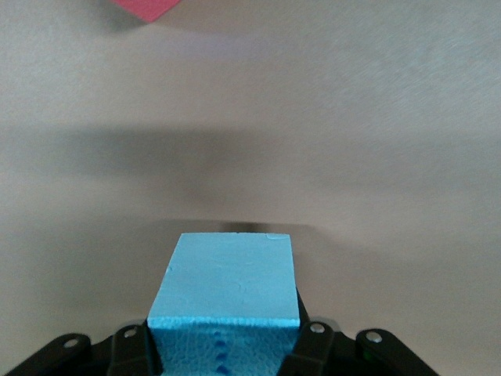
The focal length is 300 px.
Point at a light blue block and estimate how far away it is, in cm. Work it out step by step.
Pixel: (223, 317)
Opposite edges: (153, 304), (297, 304)
Span in pixels = 297 - 153 = 144 px
True span ~ 5.5 cm
Distance from the camera = focal length * true span / span in pixels = 300 * 5.5 / 144 = 11.5 cm
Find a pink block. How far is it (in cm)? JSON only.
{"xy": [150, 12], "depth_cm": 16.9}
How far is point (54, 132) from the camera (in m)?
0.199
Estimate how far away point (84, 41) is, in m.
0.181
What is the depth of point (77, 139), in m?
0.198
